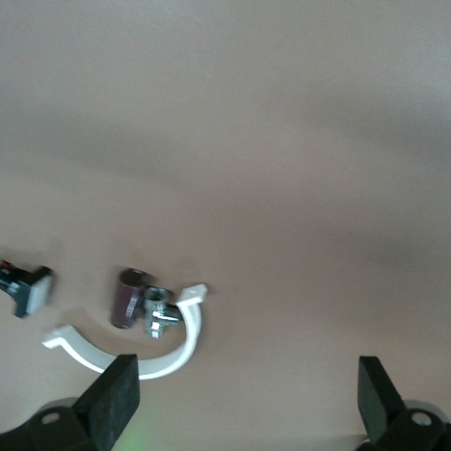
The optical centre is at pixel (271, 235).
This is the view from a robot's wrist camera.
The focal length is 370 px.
Query: Compute the position of the small black connector relative to the camera in m. Axis convention: x right, y down, z forward.
Result: [-0.262, 0.050, 0.381]
Query: Identify the metal fitting and give its position relative to the camera as x, y, z in m, using the axes x right, y down, z forward.
Result: [-0.124, 0.085, 0.399]
